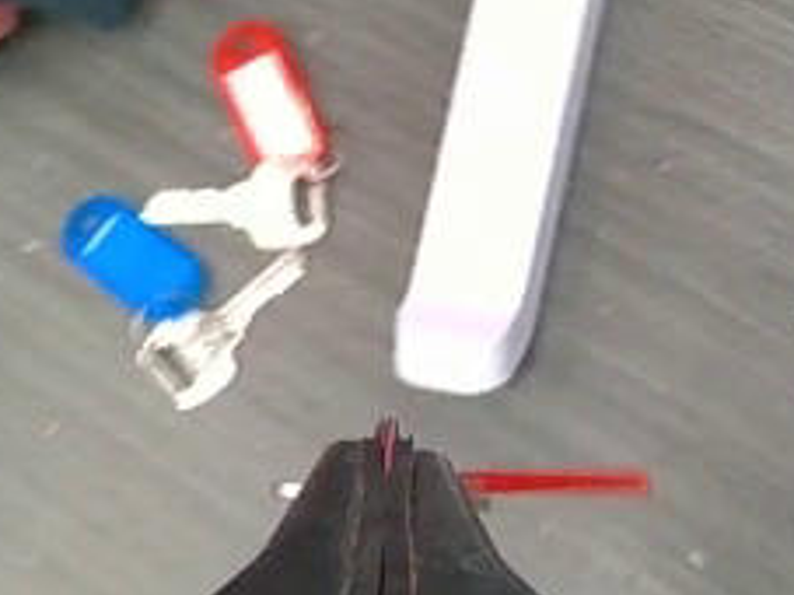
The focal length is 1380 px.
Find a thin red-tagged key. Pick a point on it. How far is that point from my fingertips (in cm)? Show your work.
Where the fingertips would meet: pixel (384, 474), depth ≈ 14.9 cm
Thin red-tagged key: pixel (257, 64), depth ≈ 37.7 cm
Ahead = object depth - fingertip depth = 37.7 - 14.9 = 22.8 cm
Right of the fingertips ≈ -3.8 cm
Down from the fingertips ≈ -8.5 cm
Straight-line distance = √(ahead² + right² + down²) = √(22.8² + (-3.8)² + (-8.5)²) = 24.6 cm
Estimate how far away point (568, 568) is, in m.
0.34
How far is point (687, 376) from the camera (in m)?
0.34
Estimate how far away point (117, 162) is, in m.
0.39
